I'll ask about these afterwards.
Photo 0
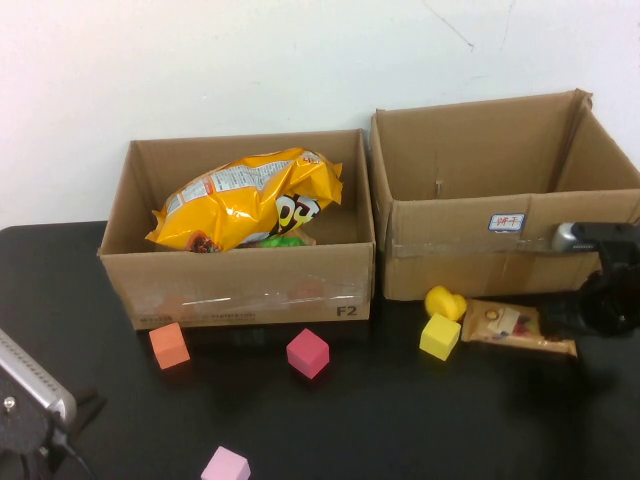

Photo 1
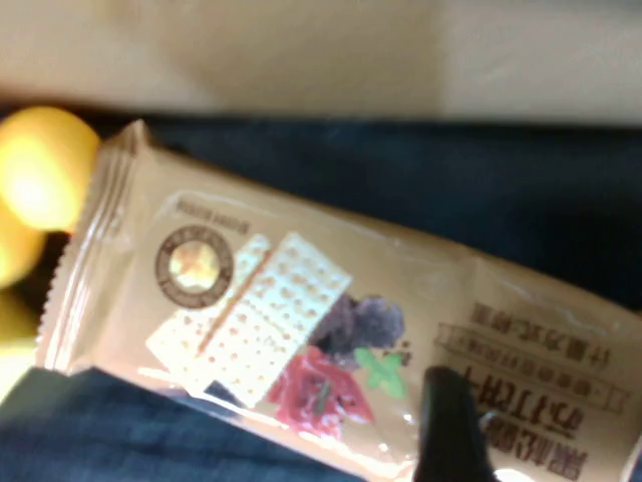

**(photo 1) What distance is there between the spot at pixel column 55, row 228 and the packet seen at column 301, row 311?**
67mm

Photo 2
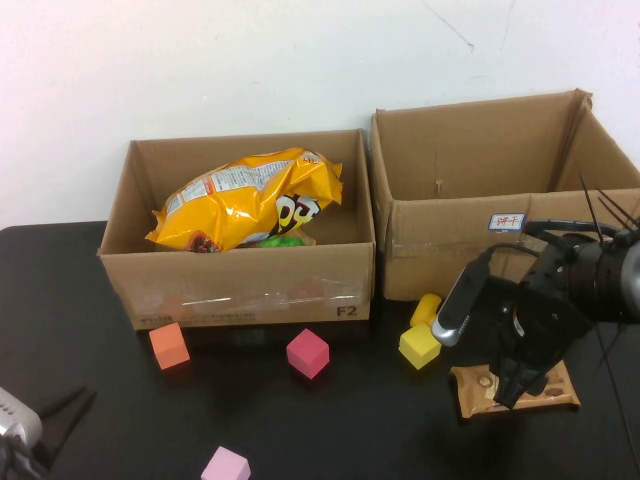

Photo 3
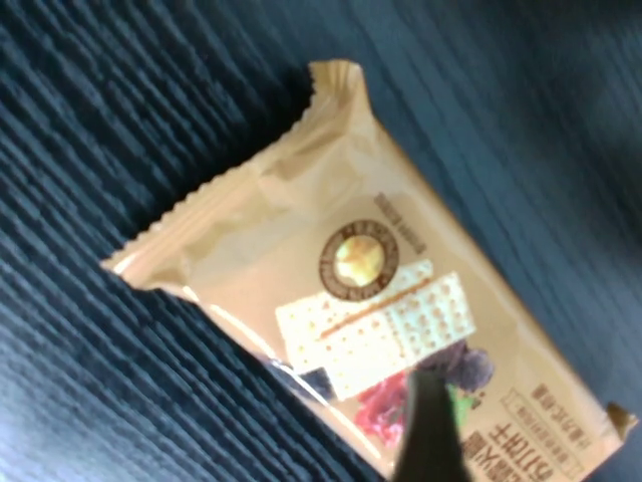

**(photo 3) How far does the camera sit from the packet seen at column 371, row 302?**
136mm

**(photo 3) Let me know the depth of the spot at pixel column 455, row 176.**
156mm

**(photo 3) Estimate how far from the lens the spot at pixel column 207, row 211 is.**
124mm

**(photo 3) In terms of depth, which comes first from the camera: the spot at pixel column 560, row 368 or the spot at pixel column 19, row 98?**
The spot at pixel column 19, row 98

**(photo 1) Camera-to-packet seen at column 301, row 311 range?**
120mm

